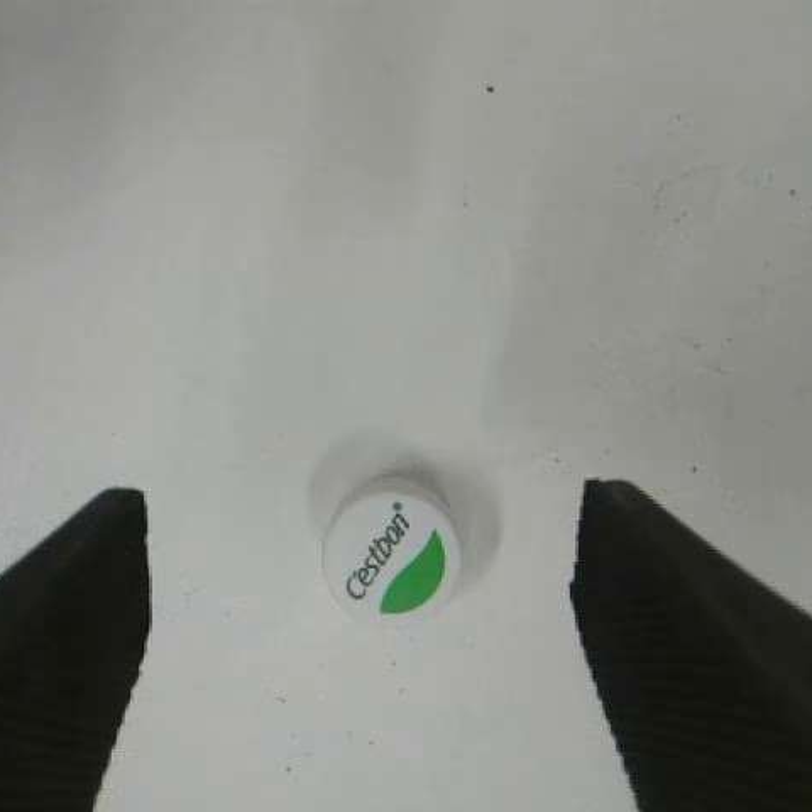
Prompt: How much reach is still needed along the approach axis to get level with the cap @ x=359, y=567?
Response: Approx. 43 mm.

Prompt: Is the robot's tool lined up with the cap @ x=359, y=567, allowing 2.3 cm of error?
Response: No.

